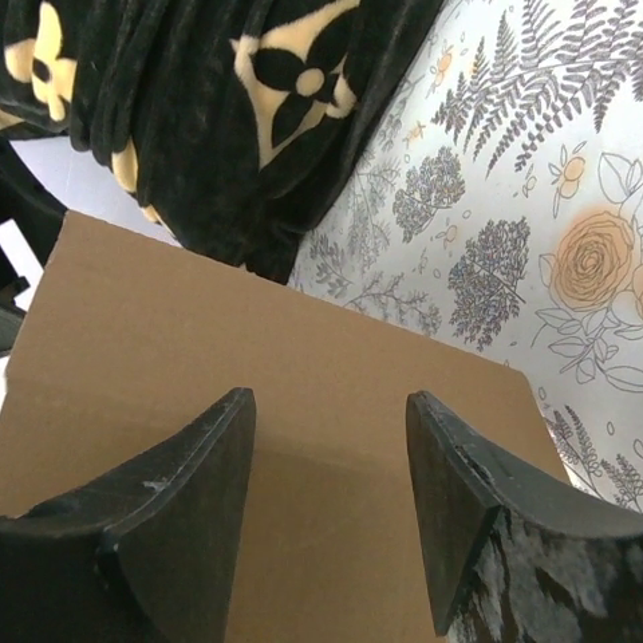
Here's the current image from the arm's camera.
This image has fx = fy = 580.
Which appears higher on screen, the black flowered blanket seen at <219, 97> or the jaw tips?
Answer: the black flowered blanket seen at <219, 97>
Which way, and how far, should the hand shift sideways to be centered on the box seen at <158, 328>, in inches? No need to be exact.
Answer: left by 2in
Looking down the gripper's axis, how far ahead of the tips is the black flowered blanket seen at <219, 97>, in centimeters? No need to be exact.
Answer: around 34cm
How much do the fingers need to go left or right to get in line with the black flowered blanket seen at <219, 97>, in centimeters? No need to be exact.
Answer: left by 9cm
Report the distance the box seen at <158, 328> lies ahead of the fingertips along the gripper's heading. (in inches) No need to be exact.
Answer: around 1in
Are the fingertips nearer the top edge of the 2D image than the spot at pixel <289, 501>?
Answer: yes
